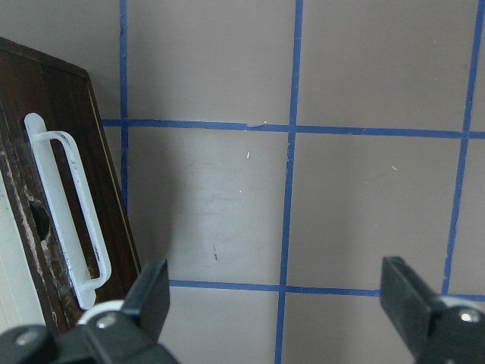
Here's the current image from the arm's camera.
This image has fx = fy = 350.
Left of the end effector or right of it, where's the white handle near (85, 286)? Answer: left
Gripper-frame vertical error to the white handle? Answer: down by 10.8 cm
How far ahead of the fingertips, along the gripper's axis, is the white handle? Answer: 17.7 cm
